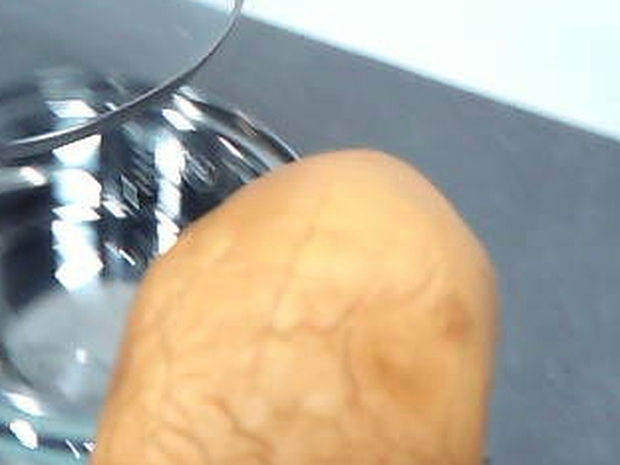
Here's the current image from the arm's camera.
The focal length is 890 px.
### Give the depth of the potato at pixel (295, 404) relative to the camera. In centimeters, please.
9.3 cm or so.

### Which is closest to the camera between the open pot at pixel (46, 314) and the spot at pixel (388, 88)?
Should be the open pot at pixel (46, 314).

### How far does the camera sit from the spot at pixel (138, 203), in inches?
22.0 in or so.

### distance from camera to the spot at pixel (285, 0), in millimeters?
The spot at pixel (285, 0) sits about 846 mm away.

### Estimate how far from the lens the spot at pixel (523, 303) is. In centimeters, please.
Maybe 66.3 cm.

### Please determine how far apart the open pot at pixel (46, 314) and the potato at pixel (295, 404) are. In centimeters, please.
50.1 cm or so.

